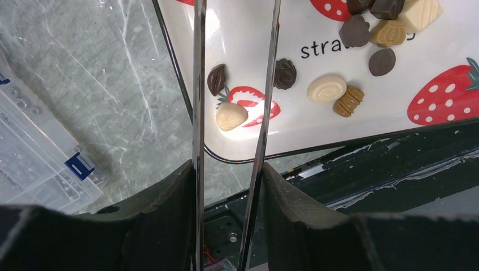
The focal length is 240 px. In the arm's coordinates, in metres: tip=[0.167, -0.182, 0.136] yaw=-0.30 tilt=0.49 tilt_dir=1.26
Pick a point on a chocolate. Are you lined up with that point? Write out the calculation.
Chocolate: pixel (284, 71)
Spot straight below the gripper: (233, 111)
Offset right in the image ≈ 0.050 m
Offset up in the image ≈ 0.042 m
Image right, in the arm's axes = (cos(yaw), sin(yaw)) = (cos(-0.30), sin(-0.30)) = (0.955, -0.296)
Image up, in the arm's axes = (-sin(yaw), cos(yaw)) = (0.296, 0.955)
Move = offset right · image right + offset up · image up = 0.050 · (0.955, -0.296) + 0.042 · (0.296, 0.955) = (0.060, 0.025) m
Target = tip + move = (0.167, -0.182) + (0.060, 0.025) = (0.227, -0.157) m
Distance to move = √(0.060² + 0.025²) = 0.065 m
Lined up (within 0.02 m)? 0.065 ≥ 0.02, so no
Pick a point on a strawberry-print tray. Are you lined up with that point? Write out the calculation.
Strawberry-print tray: pixel (423, 97)
Spot straight below the gripper: (233, 111)
Offset right in the image ≈ 0.199 m
Offset up in the image ≈ 0.017 m
Image right, in the arm's axes = (cos(yaw), sin(yaw)) = (cos(-0.30), sin(-0.30)) = (0.955, -0.296)
Image up, in the arm's axes = (-sin(yaw), cos(yaw)) = (0.296, 0.955)
Move = offset right · image right + offset up · image up = 0.199 · (0.955, -0.296) + 0.017 · (0.296, 0.955) = (0.195, -0.043) m
Target = tip + move = (0.167, -0.182) + (0.195, -0.043) = (0.362, -0.225) m
Distance to move = √(0.195² + (-0.043)²) = 0.200 m
Lined up (within 0.02 m)? 0.200 ≥ 0.02, so no
